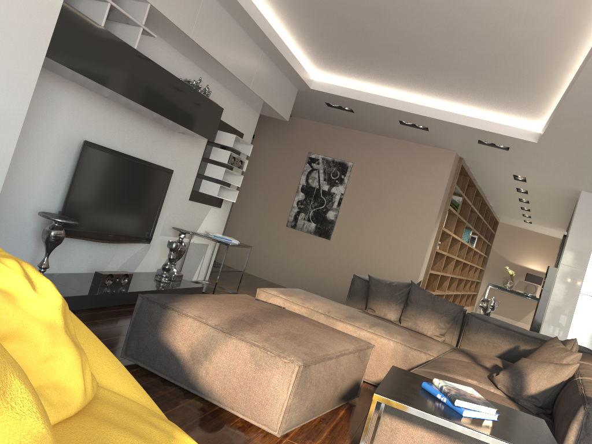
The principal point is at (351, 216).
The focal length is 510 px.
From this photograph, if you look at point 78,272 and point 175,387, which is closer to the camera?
point 175,387

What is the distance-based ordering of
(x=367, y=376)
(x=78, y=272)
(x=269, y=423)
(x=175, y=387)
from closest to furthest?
(x=269, y=423) → (x=175, y=387) → (x=367, y=376) → (x=78, y=272)

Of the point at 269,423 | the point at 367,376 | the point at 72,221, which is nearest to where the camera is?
the point at 269,423

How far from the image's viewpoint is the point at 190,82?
14.3 feet

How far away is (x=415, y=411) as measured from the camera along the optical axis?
1.58m

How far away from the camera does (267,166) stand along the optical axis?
7.89m

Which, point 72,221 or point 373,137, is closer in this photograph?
point 72,221

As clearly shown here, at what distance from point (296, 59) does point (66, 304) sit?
14.5 ft

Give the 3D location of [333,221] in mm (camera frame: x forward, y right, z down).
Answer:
(7327, -269, 69)

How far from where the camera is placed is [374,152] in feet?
23.9

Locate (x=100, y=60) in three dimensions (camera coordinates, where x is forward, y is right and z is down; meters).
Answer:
(3.11, -1.53, -0.96)

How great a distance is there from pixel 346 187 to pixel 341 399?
182 inches

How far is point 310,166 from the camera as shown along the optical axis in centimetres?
758

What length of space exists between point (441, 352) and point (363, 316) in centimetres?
68

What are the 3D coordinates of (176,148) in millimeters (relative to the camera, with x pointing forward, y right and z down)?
(4746, -1641, -641)

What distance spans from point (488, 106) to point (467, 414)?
13.5ft

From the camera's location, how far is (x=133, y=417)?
1299 millimetres

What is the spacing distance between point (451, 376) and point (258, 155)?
580 cm

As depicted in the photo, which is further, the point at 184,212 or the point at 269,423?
the point at 184,212

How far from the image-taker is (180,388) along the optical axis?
103 inches

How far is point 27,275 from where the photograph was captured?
1.24 meters

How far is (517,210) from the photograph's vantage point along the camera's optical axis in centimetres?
1046

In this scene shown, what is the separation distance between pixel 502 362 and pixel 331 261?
385cm
